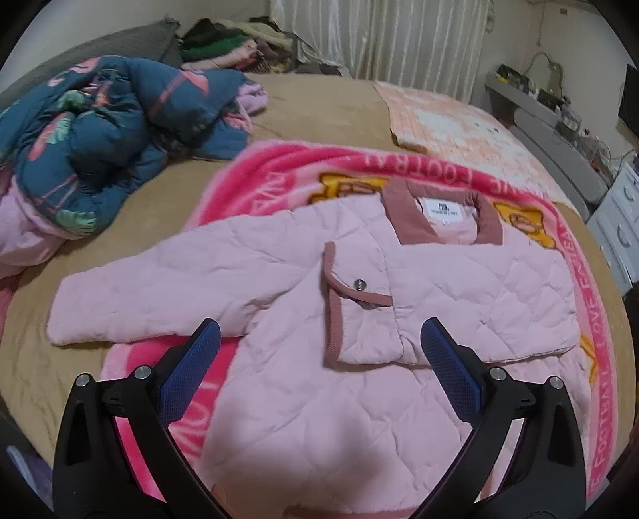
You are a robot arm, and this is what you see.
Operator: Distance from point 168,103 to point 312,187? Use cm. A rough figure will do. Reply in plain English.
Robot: The distance from point 312,187 to point 168,103 is 41 cm.
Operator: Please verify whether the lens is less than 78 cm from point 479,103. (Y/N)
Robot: N
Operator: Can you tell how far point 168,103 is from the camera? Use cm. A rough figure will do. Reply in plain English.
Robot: The camera's distance to point 168,103 comes out to 41 cm.
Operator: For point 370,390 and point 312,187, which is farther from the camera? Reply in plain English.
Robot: Checking point 370,390 against point 312,187, the farther from the camera turns out to be point 312,187.
